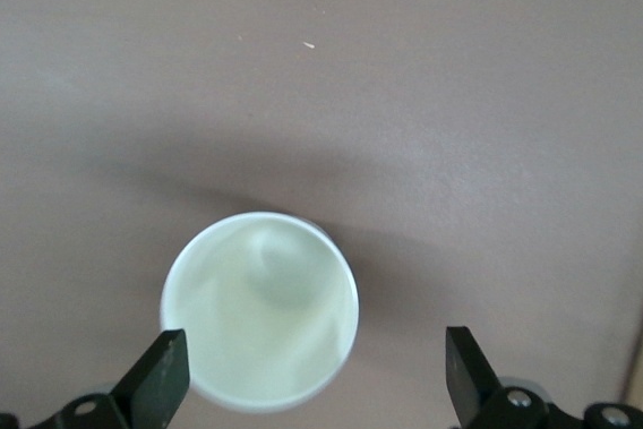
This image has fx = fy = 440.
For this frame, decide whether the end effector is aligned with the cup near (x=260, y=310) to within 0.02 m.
No

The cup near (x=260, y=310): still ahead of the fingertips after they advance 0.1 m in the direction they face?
No

